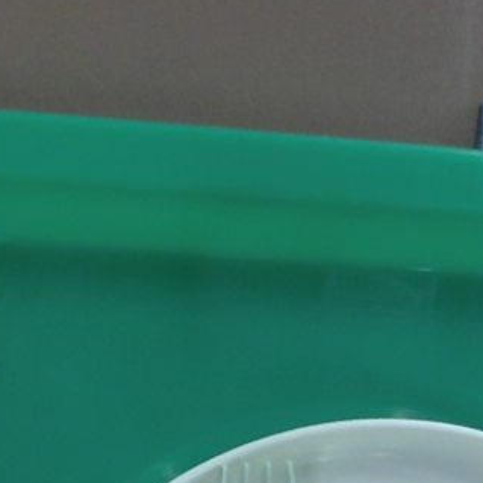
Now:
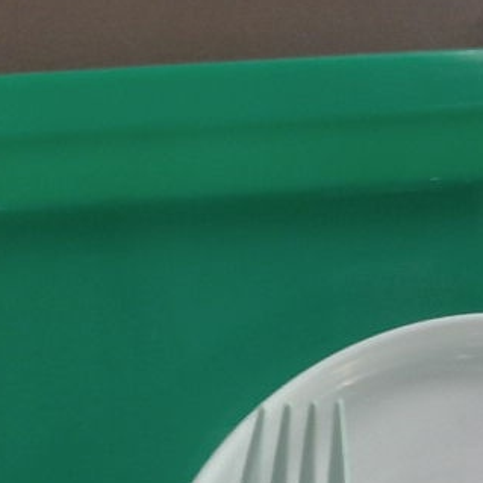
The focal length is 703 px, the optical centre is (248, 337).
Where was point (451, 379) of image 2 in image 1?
[383, 479]
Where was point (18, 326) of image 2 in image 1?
out of view
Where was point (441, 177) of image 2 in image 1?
[402, 266]
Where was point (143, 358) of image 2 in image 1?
[62, 411]
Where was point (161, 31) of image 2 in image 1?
[133, 71]
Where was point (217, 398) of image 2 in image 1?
[135, 465]
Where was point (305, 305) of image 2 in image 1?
[242, 378]
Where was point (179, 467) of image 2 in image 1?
out of view
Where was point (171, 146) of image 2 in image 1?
[117, 200]
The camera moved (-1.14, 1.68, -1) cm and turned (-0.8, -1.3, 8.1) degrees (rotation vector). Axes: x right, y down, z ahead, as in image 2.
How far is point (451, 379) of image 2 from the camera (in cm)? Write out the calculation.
Same point in image 1: (383, 479)
Lens distortion: small
With the camera's turn undone = (383, 479) rotated by (0.8, 1.3, -8.1) degrees = (417, 448)
Parallax in y = 448 - 379 = 69 px
Pixels from centre = 448 - 337 = 111 px
Depth = (focal length · move down - pixels from centre · move ahead) / parallax = (703 · 1.68 - 111 · (-1)) / 69 = (1181.04 - (-111)) / 69 = 1292.04 / 69 = 18.7 cm
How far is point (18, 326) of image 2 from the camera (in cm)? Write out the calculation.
Same point in image 1: out of view, so can't triangulate
Estimated depth ≈ 18.5 cm
